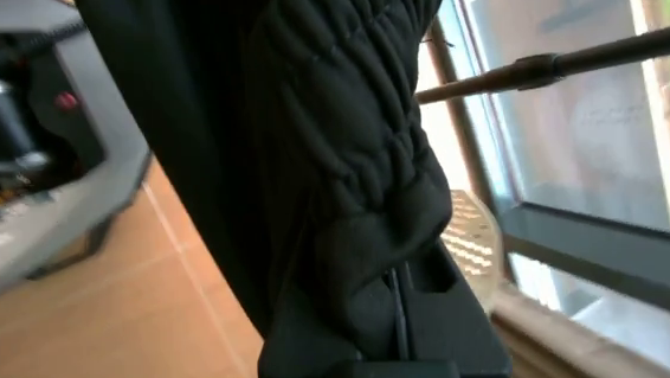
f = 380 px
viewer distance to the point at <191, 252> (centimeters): 105
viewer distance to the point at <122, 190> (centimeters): 76
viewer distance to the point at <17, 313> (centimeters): 90
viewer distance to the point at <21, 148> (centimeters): 74
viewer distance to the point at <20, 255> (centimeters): 70
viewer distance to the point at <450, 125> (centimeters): 128
